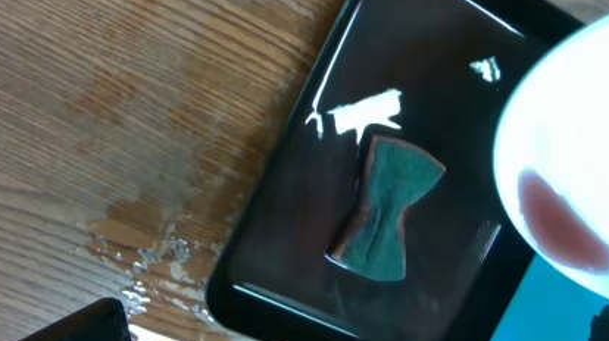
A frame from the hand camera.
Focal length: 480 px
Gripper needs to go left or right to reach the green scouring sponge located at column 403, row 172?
right
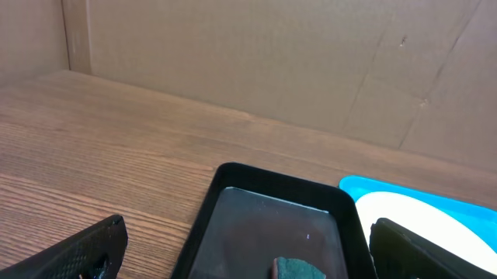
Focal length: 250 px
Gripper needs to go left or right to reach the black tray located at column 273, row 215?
right
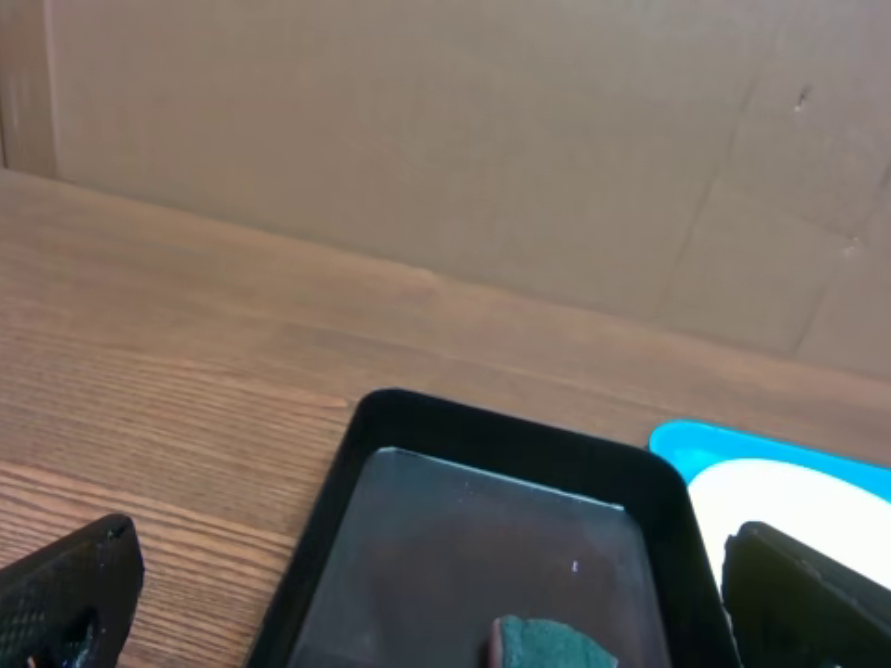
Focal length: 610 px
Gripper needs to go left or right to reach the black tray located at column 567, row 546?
right
